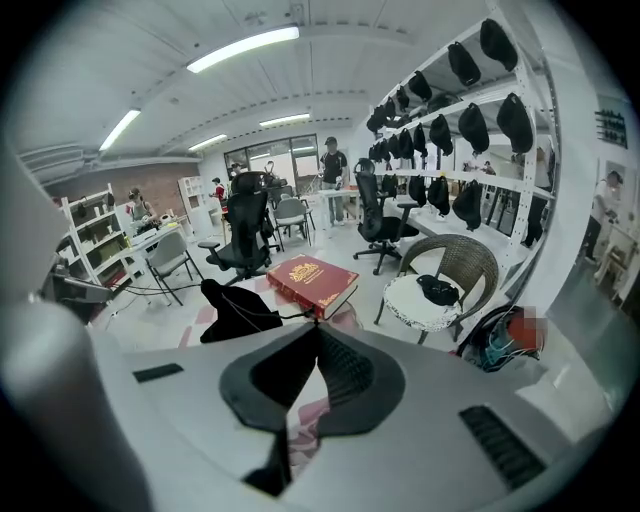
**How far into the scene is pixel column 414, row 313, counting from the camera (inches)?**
about 23.7in

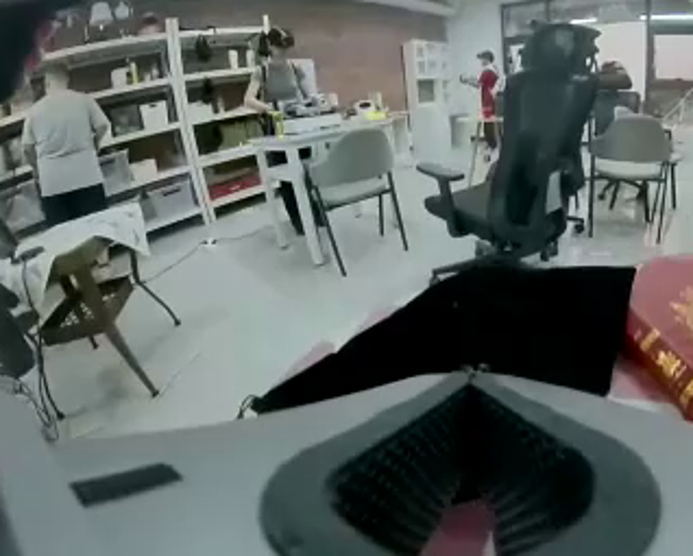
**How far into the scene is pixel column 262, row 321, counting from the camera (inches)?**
about 70.6in

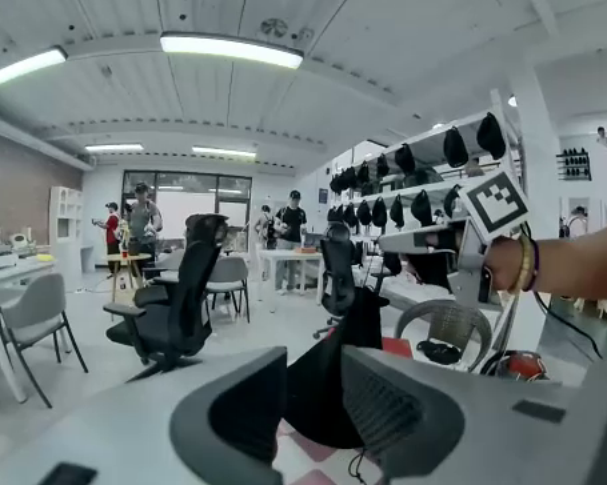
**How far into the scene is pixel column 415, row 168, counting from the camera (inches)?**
about 59.5in

